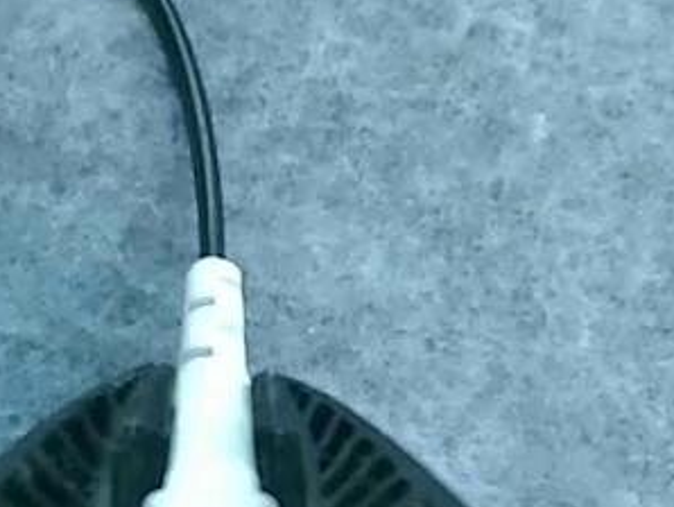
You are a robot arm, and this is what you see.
Between the point at (109, 275) and the point at (367, 73), how far is it? (in mm) Just the number.
48

Tell me how far into the scene the point at (666, 93) sits, measured from the camera. (in mm) Just the number.
157

Estimate the camera's range to the point at (367, 73). (in mm) Just the number.
151

If I'm looking through this camera, how far away is the point at (369, 200)? (in mm) Just the number.
148

Give an estimate of the distance between the point at (593, 462) and the point at (369, 200). (in mm) Just the number.
49

Find the depth of the point at (195, 302). (in mm) Just the number.
131

Let me know the depth of the point at (593, 462). (in mm) Just the number.
148

Checking: how far is the point at (638, 261) from the point at (666, 93)? (in mm) Just the number.
26

